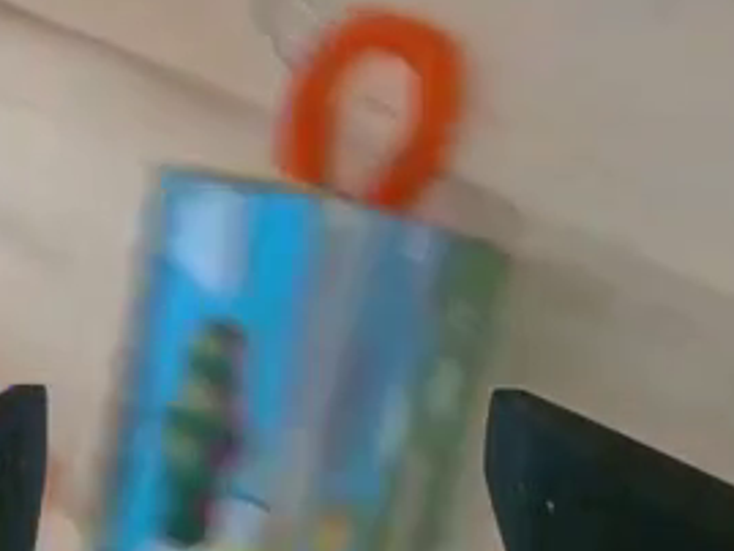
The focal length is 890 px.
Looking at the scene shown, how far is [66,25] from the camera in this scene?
0.906 ft

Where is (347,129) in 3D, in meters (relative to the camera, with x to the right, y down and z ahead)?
(-0.006, -0.037, 0.228)

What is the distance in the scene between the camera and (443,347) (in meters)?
0.19

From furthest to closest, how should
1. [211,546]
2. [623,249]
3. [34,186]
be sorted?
[34,186], [623,249], [211,546]

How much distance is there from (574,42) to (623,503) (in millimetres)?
143

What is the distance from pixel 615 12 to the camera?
0.20 metres

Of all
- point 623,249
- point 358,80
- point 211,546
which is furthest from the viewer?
point 358,80

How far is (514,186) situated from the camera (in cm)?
20.9

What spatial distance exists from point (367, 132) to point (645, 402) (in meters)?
0.09

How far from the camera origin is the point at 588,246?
20.1cm

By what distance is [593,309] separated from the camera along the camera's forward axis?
0.20m

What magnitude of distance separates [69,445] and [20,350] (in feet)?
0.12

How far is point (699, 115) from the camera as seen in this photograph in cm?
19.3

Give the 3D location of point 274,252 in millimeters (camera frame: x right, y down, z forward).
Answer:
(-14, -3, 125)

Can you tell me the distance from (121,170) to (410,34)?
97mm

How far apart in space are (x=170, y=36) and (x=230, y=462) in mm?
167

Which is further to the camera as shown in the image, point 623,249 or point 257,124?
point 257,124

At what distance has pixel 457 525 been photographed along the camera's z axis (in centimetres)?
20.8

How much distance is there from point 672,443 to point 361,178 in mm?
91

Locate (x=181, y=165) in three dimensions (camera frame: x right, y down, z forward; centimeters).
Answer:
(-5.4, -3.2, 25.1)

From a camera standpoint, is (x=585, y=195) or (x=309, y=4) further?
(x=309, y=4)

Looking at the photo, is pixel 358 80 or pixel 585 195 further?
pixel 358 80

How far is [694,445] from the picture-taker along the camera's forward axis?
18.9 cm
